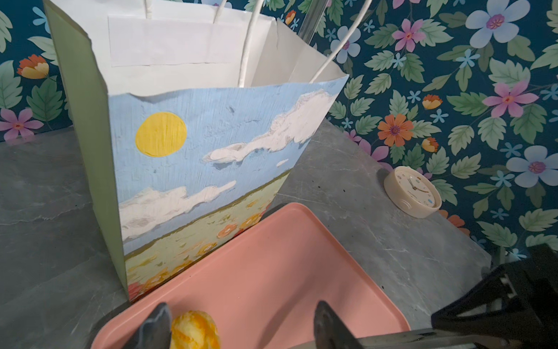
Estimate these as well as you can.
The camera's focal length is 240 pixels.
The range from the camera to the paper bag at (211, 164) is 18.0 centimeters.
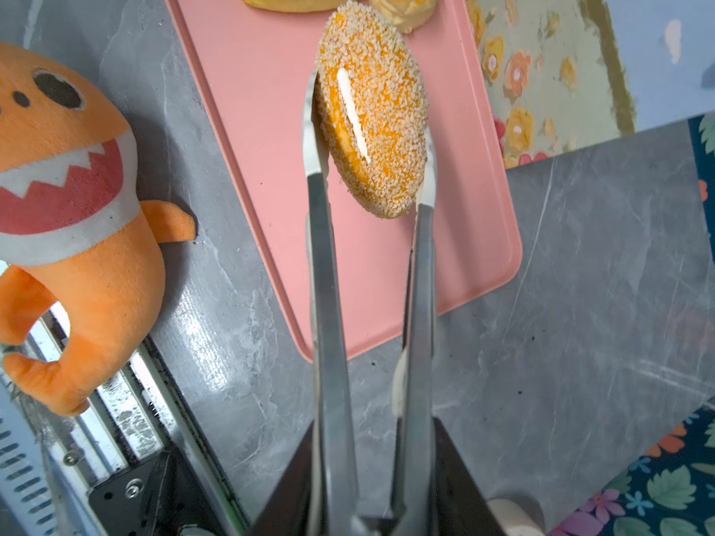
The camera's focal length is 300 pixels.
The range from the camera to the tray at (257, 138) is 27.8 centimeters.
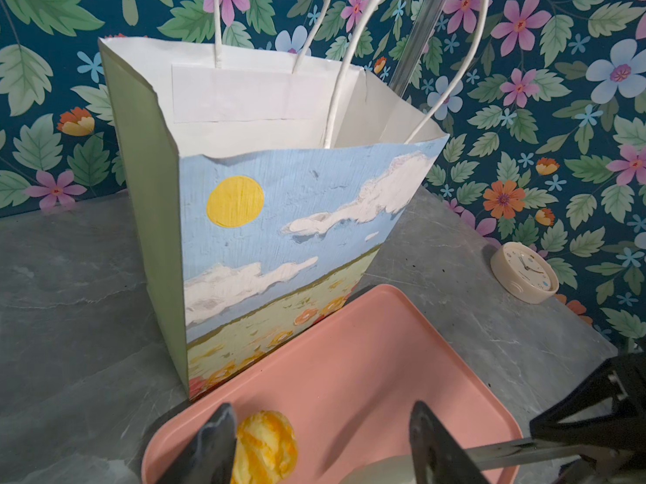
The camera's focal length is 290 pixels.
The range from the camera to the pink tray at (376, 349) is 39.8 centimeters.
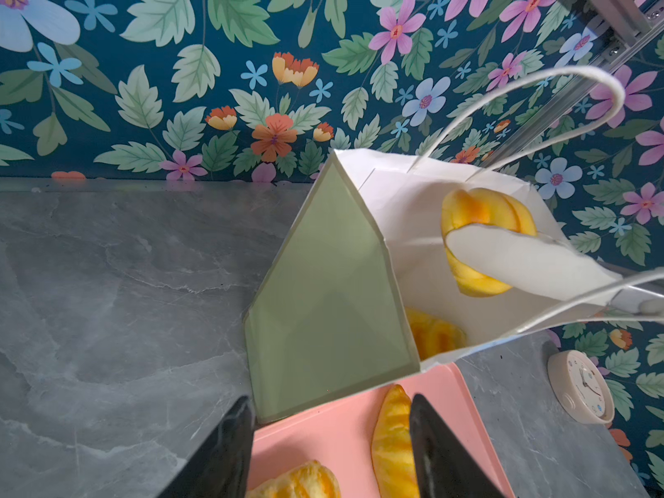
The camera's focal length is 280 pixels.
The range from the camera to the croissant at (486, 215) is 17.6 centimeters.
